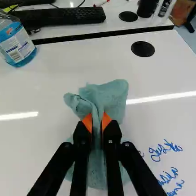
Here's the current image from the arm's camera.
Using depth, how far is the white table near (56, 88) from point (36, 99)? I need it in meters. Just the number.
0.066
Using depth, how far is point (129, 4) from point (154, 18)? I need it in meters. Just the number.
0.193
Using depth, how far is point (84, 7) from the blue handwriting near (165, 150)? I need it in meters. Just the number.
0.652
